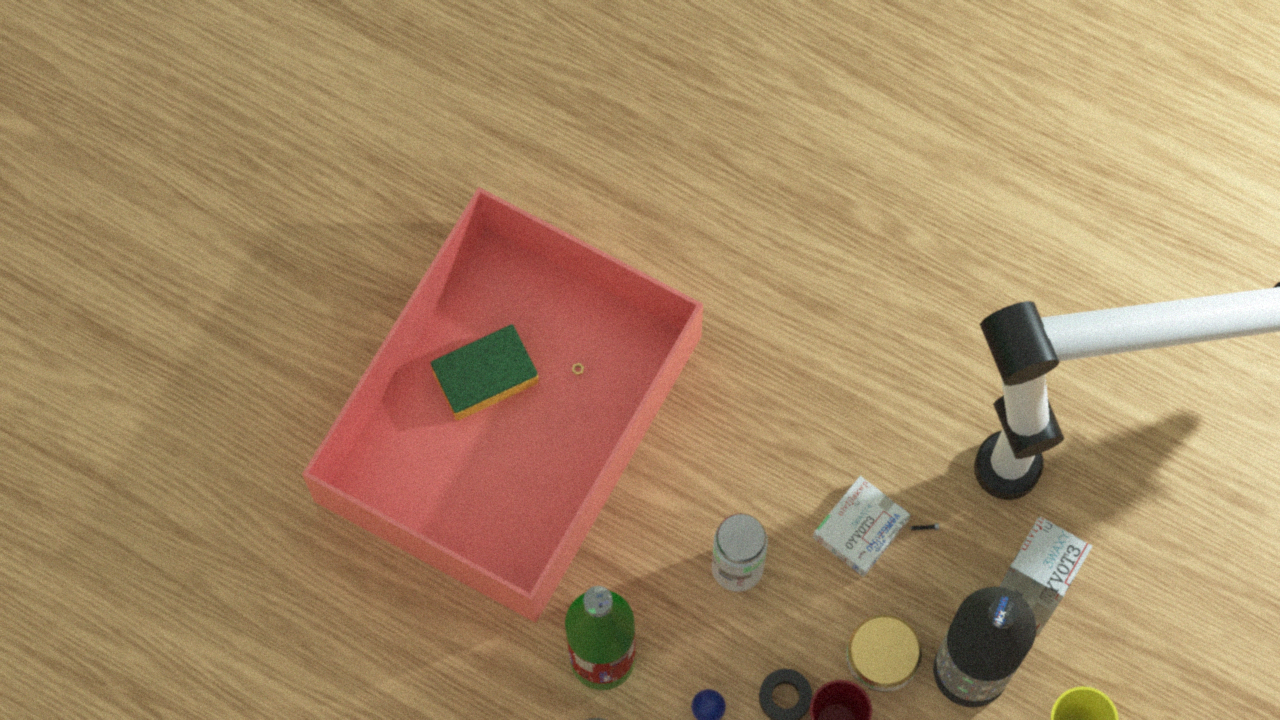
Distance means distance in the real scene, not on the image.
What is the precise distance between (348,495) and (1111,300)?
0.94 m

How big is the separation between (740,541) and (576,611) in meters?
0.22

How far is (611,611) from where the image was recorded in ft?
9.53

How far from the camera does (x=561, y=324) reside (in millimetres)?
3282

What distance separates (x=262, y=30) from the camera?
340.5 centimetres

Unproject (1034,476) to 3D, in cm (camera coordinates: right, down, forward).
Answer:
(46.0, 13.6, 318.9)

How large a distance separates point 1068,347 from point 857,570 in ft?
1.84

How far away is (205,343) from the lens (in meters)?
3.28

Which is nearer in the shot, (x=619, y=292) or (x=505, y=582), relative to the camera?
(x=505, y=582)

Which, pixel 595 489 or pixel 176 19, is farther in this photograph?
pixel 176 19

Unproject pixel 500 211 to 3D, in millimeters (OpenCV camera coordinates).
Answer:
(-165, -175, 3234)

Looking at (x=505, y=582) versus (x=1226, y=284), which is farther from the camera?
(x=1226, y=284)

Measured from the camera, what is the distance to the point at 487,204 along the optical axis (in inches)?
127.40

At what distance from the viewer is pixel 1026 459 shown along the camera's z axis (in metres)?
3.11

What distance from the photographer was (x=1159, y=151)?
131.92 inches

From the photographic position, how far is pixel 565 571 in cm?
319.0

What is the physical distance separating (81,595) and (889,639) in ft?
3.08

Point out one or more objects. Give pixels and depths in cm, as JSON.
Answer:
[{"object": "bottle", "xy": [984, 646], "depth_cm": 290.2}, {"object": "jar", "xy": [739, 552], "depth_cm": 305.0}]
